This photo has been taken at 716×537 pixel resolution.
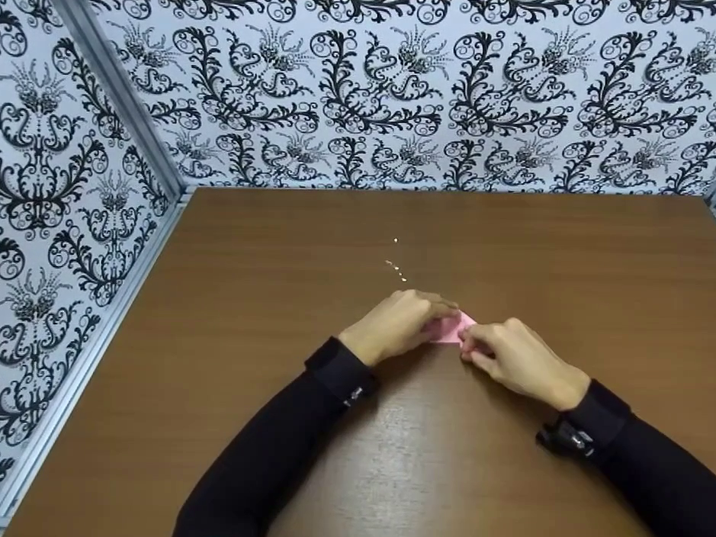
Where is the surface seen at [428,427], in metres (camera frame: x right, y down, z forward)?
(0.098, 0.217, 0.541)

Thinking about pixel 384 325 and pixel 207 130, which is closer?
pixel 384 325

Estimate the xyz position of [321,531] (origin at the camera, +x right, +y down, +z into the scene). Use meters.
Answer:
(-0.040, 0.303, 0.470)

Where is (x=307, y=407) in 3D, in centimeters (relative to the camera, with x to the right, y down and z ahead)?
(-6.2, 17.3, 50.8)

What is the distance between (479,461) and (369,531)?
15.7cm

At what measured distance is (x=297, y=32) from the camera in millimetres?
661

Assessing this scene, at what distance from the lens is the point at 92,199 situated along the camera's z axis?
0.75m

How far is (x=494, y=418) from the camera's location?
1.768 feet

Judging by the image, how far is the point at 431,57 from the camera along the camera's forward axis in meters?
0.65

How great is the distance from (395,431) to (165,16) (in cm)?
73.7

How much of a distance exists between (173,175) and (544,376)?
0.86 meters

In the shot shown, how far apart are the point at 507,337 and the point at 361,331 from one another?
0.19 m

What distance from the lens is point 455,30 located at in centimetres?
61.7

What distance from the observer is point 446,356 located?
614 millimetres

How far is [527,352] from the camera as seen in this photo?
19.23 inches

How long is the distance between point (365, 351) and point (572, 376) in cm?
26.0

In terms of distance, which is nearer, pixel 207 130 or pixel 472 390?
pixel 472 390

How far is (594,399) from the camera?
1.478ft

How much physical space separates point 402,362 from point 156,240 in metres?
0.61

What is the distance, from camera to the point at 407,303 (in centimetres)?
55.1
